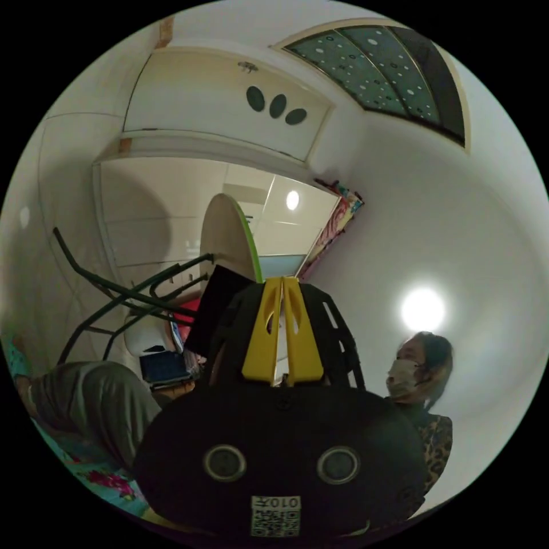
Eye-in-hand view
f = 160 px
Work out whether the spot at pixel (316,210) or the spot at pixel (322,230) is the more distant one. spot at pixel (322,230)
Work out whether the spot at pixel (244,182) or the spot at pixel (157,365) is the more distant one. spot at pixel (157,365)
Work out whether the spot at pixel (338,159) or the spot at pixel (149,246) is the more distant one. spot at pixel (338,159)
